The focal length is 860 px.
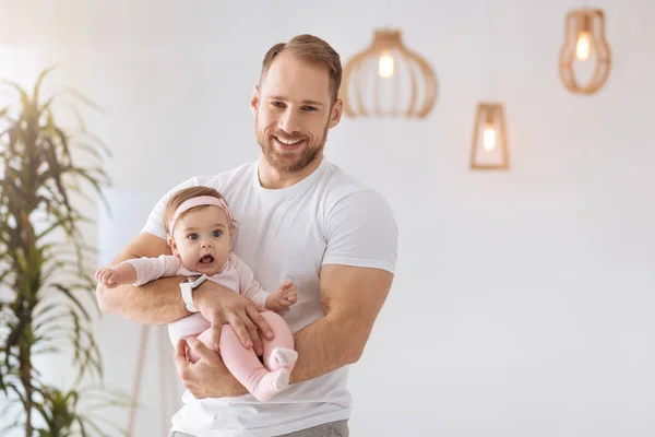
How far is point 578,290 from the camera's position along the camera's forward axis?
446 cm

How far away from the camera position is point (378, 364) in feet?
14.9

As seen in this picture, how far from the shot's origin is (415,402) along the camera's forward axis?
14.9ft

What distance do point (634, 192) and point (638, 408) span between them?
110 centimetres

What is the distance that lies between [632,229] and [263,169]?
9.85ft

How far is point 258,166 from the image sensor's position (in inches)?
78.9

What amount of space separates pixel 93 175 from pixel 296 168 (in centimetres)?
282

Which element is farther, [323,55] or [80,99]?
[80,99]

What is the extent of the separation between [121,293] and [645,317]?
3284 millimetres

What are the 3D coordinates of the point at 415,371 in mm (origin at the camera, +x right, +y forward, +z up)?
(460, 4523, -803)

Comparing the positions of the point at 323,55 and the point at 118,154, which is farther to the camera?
the point at 118,154

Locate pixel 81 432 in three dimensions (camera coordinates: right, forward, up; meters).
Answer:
(-1.11, 3.91, -0.97)

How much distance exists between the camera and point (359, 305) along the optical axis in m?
1.74

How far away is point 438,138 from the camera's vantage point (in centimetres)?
452

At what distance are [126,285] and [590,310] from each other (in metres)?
3.13

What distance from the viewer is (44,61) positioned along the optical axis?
444 cm

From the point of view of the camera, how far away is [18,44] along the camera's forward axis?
439cm

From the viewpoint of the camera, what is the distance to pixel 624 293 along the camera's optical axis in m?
4.43

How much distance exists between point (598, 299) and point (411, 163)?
1195 millimetres

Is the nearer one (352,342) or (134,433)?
(352,342)

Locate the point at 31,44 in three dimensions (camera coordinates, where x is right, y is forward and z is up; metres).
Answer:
(-1.52, 4.42, 0.89)
